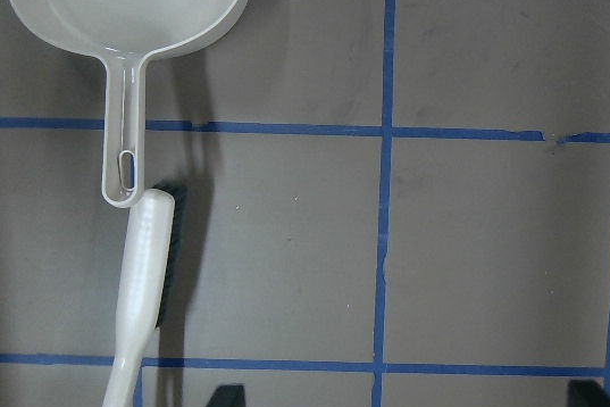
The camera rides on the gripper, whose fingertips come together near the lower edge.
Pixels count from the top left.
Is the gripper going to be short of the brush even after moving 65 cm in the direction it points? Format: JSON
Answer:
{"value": false}
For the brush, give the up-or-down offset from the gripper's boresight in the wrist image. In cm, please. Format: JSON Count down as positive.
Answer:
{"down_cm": -1.8}
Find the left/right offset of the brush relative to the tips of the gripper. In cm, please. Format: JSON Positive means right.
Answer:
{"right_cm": -19.7}
